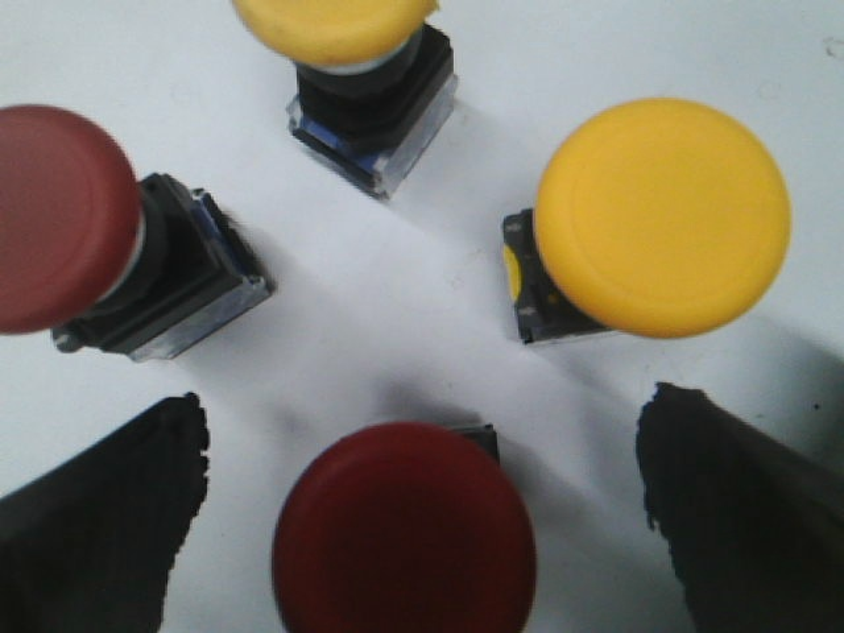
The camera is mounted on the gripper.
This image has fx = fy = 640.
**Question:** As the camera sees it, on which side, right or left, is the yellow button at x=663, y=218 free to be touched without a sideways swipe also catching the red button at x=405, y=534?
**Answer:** right

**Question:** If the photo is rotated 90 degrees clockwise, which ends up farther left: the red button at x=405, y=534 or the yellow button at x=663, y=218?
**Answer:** the red button

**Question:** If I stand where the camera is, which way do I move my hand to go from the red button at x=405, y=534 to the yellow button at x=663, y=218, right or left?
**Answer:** right

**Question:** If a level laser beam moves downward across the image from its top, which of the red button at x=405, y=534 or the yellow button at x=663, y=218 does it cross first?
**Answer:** the yellow button

